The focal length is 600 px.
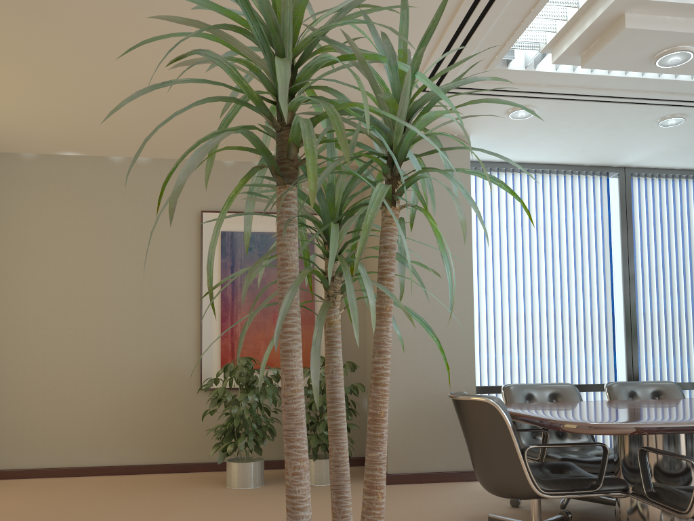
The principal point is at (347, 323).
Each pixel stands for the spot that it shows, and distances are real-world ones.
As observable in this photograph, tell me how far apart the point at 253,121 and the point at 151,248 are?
1.67 m

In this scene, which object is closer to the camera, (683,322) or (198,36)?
(198,36)

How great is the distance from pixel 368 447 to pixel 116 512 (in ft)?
11.6

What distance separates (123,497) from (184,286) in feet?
6.78

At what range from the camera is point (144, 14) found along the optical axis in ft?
11.3

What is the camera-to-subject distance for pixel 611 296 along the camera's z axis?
249 inches

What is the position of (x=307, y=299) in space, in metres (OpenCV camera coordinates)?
(-0.39, -0.24, 5.93)

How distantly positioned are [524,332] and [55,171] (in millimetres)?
4883

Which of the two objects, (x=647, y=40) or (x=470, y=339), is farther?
(x=470, y=339)

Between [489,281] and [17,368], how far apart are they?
15.1 feet

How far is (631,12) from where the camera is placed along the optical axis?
330cm

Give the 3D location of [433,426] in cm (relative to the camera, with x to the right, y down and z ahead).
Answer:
(74, 88, 512)

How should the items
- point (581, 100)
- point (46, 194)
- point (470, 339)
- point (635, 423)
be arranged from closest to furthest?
point (635, 423), point (581, 100), point (470, 339), point (46, 194)

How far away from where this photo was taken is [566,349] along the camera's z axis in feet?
20.2

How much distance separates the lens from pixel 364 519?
1253mm

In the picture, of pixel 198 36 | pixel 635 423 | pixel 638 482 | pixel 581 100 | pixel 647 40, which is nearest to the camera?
pixel 198 36

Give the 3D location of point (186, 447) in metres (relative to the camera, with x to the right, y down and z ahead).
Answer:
(-1.54, 1.18, 5.71)

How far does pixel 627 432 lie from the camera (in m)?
2.70

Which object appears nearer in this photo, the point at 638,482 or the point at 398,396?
the point at 638,482

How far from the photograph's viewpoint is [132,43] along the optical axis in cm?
374

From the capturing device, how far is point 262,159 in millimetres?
1403

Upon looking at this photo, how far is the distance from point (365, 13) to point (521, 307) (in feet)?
17.2

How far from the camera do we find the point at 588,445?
118 inches
